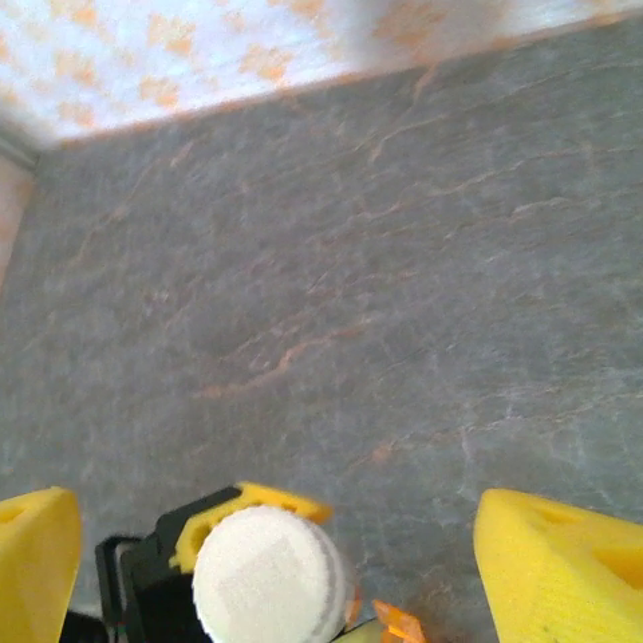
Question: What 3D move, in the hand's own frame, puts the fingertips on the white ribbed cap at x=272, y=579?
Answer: 0.1 cm to the left, 6.0 cm down and 3.3 cm forward

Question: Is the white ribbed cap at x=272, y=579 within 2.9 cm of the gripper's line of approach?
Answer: No

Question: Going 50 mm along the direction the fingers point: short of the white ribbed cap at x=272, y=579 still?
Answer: No

